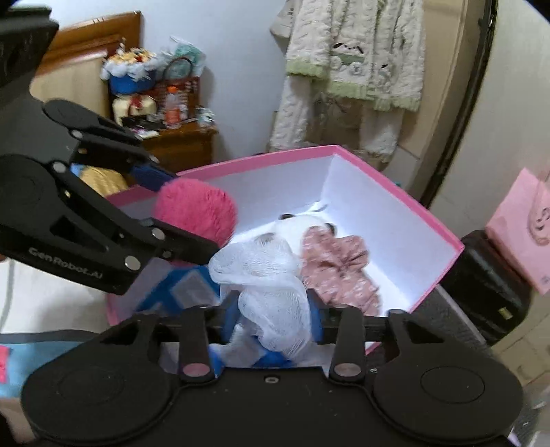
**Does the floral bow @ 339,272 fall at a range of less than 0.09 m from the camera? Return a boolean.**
false

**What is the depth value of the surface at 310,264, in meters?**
Its depth is about 0.197 m.

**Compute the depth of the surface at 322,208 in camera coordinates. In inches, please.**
14.5 in from the camera.

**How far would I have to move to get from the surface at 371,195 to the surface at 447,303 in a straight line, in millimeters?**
That's roughly 192 mm.

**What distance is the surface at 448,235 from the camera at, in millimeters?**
Depth: 216 mm.

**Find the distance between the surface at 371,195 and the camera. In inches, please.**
About 11.5 in.

